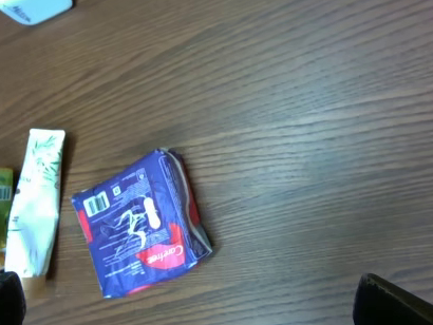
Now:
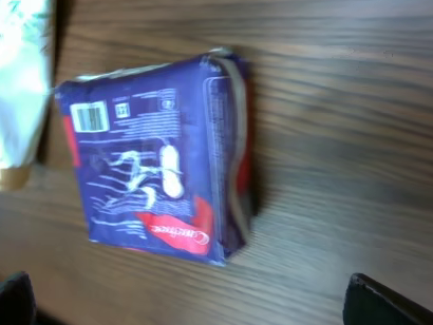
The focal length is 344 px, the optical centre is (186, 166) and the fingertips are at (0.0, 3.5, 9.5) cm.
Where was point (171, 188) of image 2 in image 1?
[154, 222]
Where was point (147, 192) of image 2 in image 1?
[140, 235]
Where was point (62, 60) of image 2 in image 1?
[66, 191]
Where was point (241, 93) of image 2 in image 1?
[179, 165]
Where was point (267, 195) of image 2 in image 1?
[213, 228]
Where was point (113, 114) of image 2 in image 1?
[111, 195]
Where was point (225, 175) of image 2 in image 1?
[182, 205]
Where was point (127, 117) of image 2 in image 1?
[120, 193]
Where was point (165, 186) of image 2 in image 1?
[150, 222]
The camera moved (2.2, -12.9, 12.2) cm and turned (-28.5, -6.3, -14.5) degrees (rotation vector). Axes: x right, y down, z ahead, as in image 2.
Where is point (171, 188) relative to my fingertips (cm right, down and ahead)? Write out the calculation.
Match in image 1: (154, 222)
Lens distortion: small
With the camera's turn undone = (154, 222) rotated by (28.5, 6.3, 14.5) degrees = (201, 42)
Disparity in y = 42 - 188 = -146 px
Pixels from centre = 42 - 166 = -124 px
Depth = (focal length * move down - pixels from centre * move ahead) / disparity = (344 * (-12.9) - (-124) * 12.2) / (-146) = (-4437.6 - (-1512.8)) / (-146) = -2924.8 / (-146) = 20.0 cm
Right of the camera = (x - centre x) * depth / focal length = (171 - 186) * 20.0 / 344 = -0.9 cm
Down from the camera = (y - centre y) * depth / focal length = (188 - 166) * 20.0 / 344 = 1.3 cm
Offset = (right, down, depth) - fingertips = (-0.9, 1.3, 20.0) - (0.0, 3.5, 9.5) = (-0.9, -2.2, 10.5) cm
Between the fingers? no
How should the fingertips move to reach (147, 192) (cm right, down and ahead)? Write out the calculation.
Match in image 1: (140, 235)
Lens distortion: small
With the camera's turn undone = (140, 235) rotated by (28.5, 6.3, 14.5) degrees = (184, 52)
Disparity in y = 52 - 192 = -140 px
Pixels from centre = 52 - 166 = -114 px
Depth = (focal length * move down - pixels from centre * move ahead) / disparity = (344 * (-12.9) - (-114) * 12.2) / (-140) = (-4437.6 - (-1390.8)) / (-140) = -3046.8 / (-140) = 21.8 cm
Right of the camera = (x - centre x) * depth / focal length = (147 - 186) * 21.8 / 344 = -2.5 cm
Down from the camera = (y - centre y) * depth / focal length = (192 - 166) * 21.8 / 344 = 1.6 cm
Offset = (right, down, depth) - fingertips = (-2.5, 1.6, 21.8) - (0.0, 3.5, 9.5) = (-2.5, -1.9, 12.3) cm
Between the fingers? no
